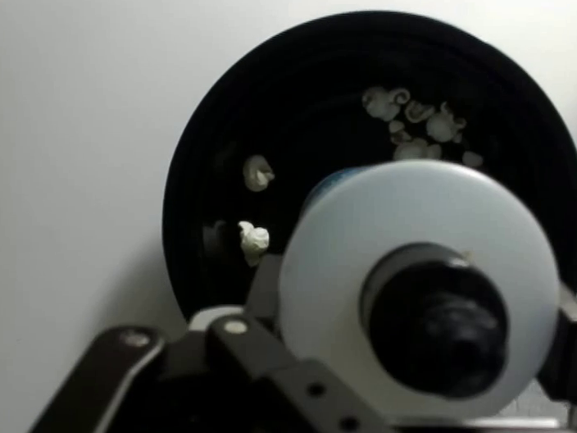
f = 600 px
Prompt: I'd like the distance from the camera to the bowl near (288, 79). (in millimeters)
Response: About 277 mm

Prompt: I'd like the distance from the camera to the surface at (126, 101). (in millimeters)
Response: About 322 mm

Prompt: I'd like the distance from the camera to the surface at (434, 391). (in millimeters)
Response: About 104 mm

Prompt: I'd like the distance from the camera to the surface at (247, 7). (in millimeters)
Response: About 311 mm

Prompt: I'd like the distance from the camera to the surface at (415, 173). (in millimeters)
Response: About 129 mm

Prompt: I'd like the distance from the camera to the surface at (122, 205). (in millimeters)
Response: About 327 mm

